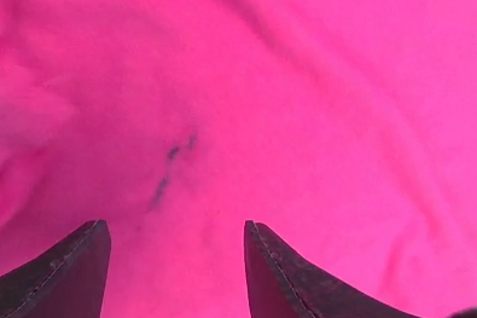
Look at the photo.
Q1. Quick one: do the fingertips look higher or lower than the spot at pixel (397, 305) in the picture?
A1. higher

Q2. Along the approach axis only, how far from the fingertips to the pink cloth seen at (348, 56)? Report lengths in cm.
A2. 8.1 cm

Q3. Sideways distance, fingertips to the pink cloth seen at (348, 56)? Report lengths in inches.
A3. right: 2.8 in

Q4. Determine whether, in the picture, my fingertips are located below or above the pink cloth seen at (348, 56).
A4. below

